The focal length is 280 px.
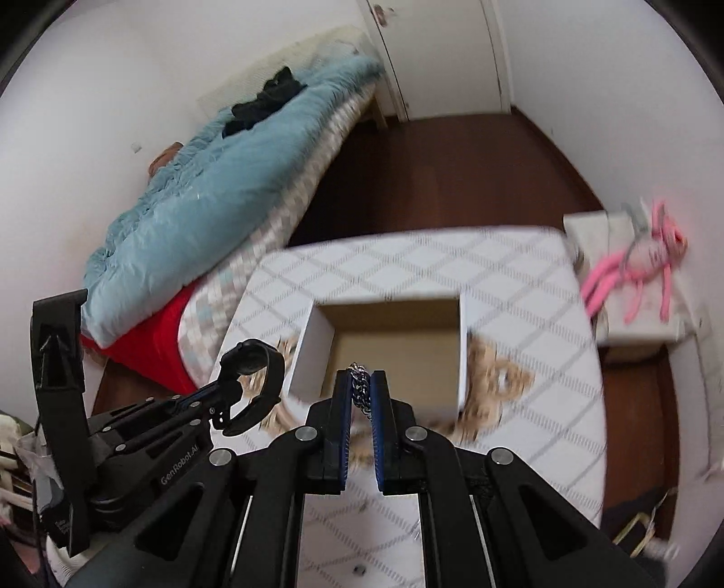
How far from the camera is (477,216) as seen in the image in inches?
41.43

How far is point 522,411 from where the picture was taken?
0.251 m

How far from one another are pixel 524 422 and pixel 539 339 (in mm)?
103

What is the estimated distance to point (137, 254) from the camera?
1.419 feet

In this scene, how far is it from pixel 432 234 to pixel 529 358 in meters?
0.251

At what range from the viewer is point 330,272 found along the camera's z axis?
0.459 metres

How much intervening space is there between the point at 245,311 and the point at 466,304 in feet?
1.201

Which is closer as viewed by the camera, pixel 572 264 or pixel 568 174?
pixel 572 264

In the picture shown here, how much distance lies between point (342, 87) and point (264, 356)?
1.404 m

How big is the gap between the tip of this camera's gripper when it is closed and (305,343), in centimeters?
19.5

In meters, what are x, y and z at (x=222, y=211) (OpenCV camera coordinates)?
(-0.287, -0.200, 0.506)

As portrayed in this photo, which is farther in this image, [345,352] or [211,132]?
[211,132]

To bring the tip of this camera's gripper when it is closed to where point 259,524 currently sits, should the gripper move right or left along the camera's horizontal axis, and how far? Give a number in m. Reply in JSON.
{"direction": "left", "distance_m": 0.022}

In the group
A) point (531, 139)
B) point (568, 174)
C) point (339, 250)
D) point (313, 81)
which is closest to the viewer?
point (339, 250)

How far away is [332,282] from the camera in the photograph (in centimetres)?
44.5

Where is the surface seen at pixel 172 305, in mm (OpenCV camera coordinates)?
(-374, -3, 465)

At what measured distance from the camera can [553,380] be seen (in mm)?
255

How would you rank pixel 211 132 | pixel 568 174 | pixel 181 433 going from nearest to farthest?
1. pixel 181 433
2. pixel 568 174
3. pixel 211 132

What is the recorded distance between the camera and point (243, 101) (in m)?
1.623

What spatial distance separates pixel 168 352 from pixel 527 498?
1.930 feet

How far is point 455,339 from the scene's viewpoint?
323 millimetres

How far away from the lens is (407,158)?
1478 millimetres

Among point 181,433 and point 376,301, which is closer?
point 181,433

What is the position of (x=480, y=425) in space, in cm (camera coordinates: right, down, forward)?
(12.9, 12.7, 26.0)

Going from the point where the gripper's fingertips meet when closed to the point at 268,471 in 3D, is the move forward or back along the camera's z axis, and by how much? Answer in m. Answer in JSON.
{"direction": "back", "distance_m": 0.069}

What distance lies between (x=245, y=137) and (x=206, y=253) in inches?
37.13

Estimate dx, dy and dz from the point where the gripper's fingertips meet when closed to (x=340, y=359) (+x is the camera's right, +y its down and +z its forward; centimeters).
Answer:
(-2.6, 3.2, 22.9)
